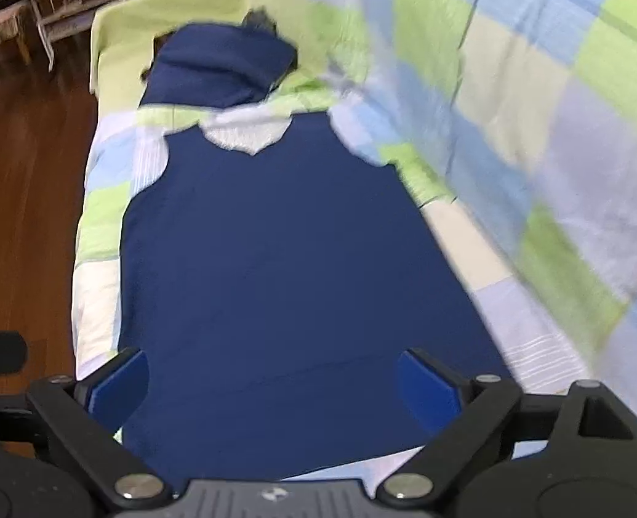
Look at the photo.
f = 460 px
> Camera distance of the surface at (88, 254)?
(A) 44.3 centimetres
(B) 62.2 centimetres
(B)
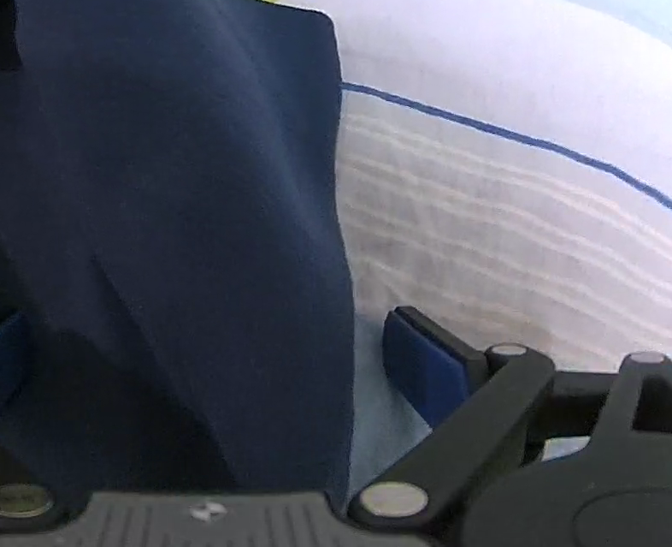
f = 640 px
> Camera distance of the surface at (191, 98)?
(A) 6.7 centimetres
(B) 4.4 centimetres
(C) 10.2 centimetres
(C)
